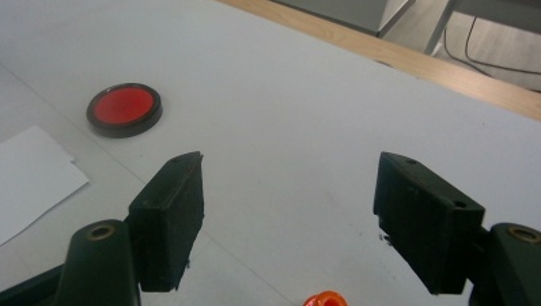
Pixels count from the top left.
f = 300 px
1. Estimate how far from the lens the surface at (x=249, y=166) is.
10.0 inches
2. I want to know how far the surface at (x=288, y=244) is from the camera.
8.2 inches
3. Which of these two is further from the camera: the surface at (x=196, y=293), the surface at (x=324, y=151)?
The surface at (x=324, y=151)
